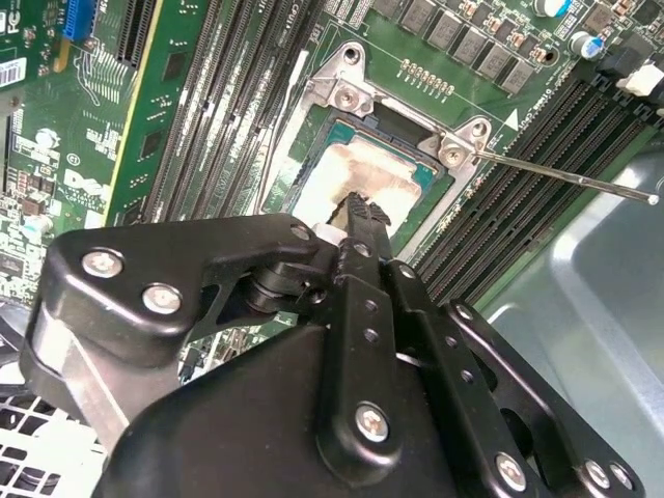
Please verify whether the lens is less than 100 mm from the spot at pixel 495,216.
No

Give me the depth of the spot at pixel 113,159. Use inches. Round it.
Maybe 7 in.

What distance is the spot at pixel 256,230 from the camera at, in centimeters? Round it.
I'd say 10 cm.

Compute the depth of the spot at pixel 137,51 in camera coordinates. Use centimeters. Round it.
I'd say 14 cm.

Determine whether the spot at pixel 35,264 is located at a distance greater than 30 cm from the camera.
No

